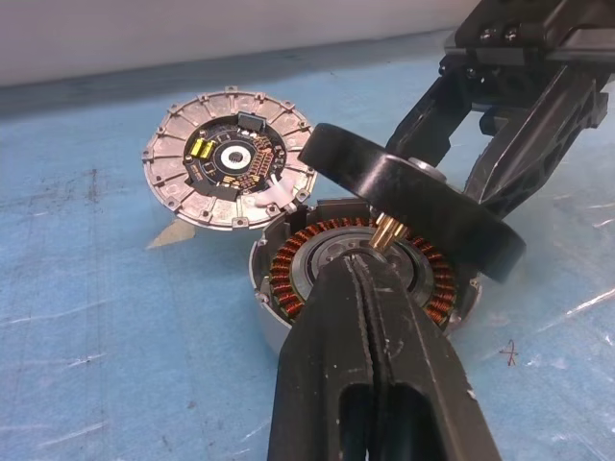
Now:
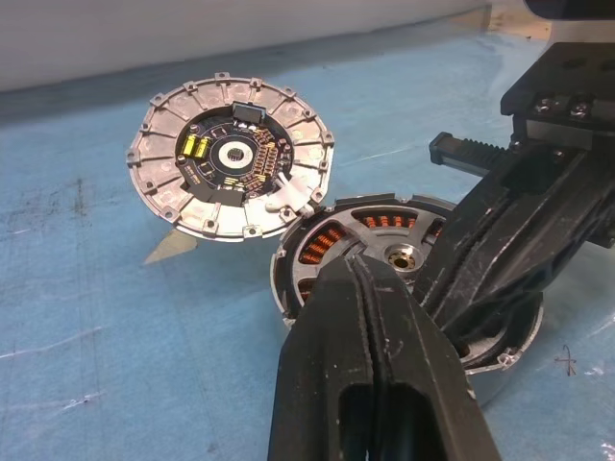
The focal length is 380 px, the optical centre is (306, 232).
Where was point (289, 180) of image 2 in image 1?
[279, 181]
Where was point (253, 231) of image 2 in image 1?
[240, 222]
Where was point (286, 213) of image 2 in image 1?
[272, 209]
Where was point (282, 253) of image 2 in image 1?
[264, 241]
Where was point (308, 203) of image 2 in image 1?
[292, 201]
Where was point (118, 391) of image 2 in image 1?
[116, 354]
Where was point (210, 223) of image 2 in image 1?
[206, 213]
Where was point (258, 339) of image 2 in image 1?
[240, 318]
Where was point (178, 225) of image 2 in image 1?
[178, 213]
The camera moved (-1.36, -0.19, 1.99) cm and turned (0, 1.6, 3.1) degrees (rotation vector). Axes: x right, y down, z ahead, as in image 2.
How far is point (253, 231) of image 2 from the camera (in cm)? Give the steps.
Match in image 1: (240, 222)
Lens distortion: small
With the camera's turn undone = (240, 222) rotated by (0, -1.6, -3.1) degrees = (229, 226)
Parallax in x = 229 − 253 = -24 px
Pixels from centre = 229 − 306 = -77 px
Depth = (focal length × move right − pixels from centre × move ahead) ÷ parallax = (380 × (-1.36) − (-77) × 1.99) ÷ (-24) = (-516.8 − (-153.23)) ÷ (-24) = -363.57 ÷ (-24) = 15.1 cm
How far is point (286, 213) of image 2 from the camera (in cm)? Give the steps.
Match in image 1: (272, 209)
Lens distortion: small
With the camera's turn undone = (272, 209) rotated by (0, -1.6, -3.1) degrees = (260, 211)
Parallax in x = 260 − 286 = -26 px
Pixels from centre = 260 − 306 = -46 px
Depth = (focal length × move right − pixels from centre × move ahead) ÷ parallax = (380 × (-1.36) − (-46) × 1.99) ÷ (-26) = (-516.8 − (-91.54)) ÷ (-26) = -425.26 ÷ (-26) = 16.4 cm
